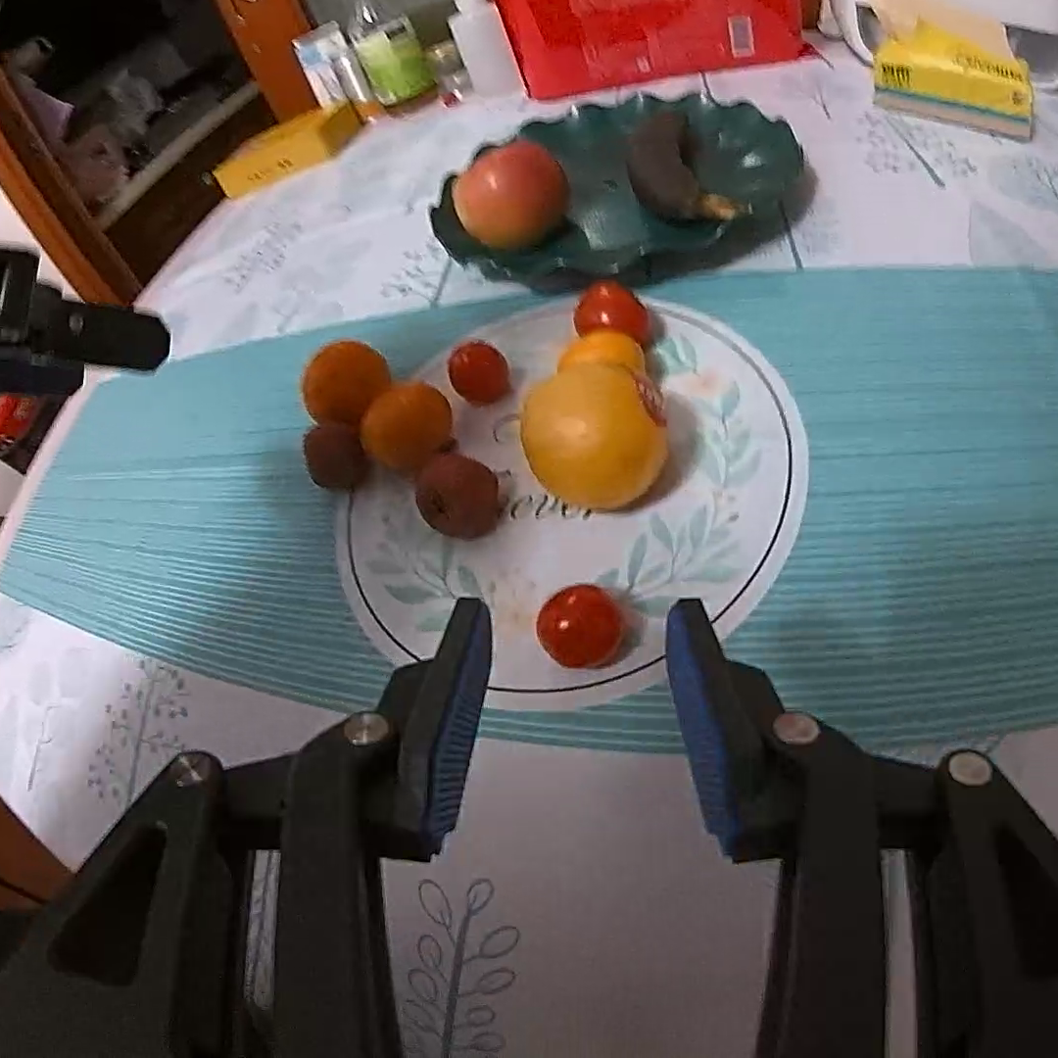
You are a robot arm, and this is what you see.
### Which is it for the yellow fruit at (x=594, y=427) to reach the green plate at (x=746, y=153): farther from the camera, or closer to it?
farther

### To reach the yellow fruit at (x=594, y=427), which vertical direction in the picture must the green plate at (x=746, y=153) travel?
down

### Which way should someone move the green plate at (x=746, y=153) so it appears centred left-to-right in the photo, with the camera unchanged?
left

### Looking at the gripper camera image, is the yellow fruit at (x=594, y=427) narrower than 20 millimetres? True or false?
false

